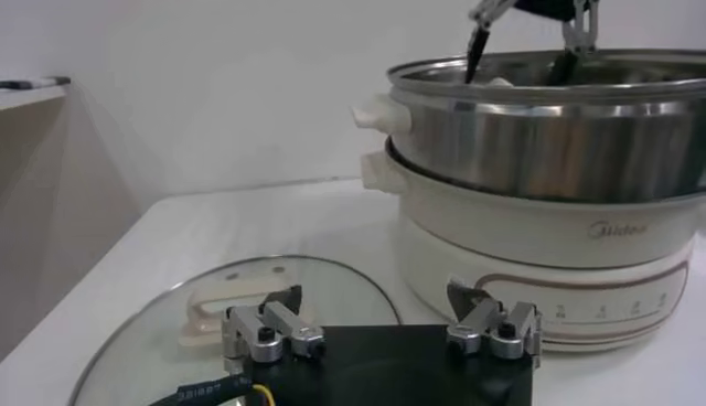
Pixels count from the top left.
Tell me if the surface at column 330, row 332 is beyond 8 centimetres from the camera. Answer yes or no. yes
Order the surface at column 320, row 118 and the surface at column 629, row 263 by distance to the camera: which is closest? the surface at column 629, row 263
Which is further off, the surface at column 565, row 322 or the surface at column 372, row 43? the surface at column 372, row 43
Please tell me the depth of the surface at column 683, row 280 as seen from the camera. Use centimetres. about 29.0 centimetres
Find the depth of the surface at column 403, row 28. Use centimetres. about 59.0 centimetres
